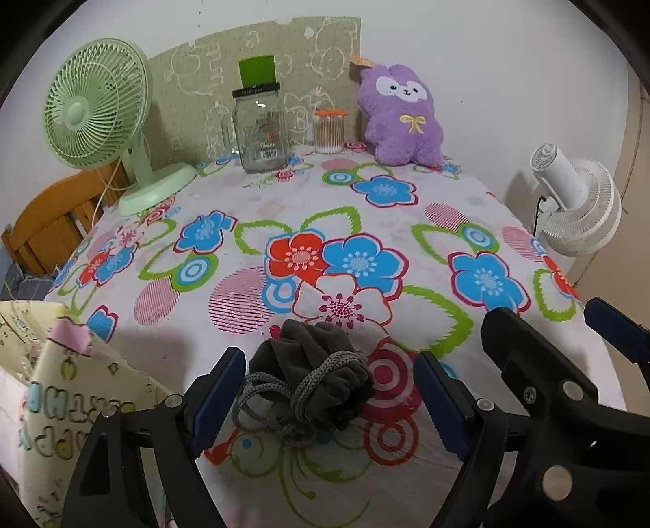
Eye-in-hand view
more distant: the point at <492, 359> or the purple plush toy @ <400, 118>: the purple plush toy @ <400, 118>
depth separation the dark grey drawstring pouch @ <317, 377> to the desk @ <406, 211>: 154 millimeters
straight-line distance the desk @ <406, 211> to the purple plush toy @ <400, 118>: 188 millimeters
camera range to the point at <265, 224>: 249 millimeters
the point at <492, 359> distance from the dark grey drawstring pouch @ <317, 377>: 71 millimeters
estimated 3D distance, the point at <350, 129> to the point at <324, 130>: 103 millimeters
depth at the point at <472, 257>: 202 millimeters
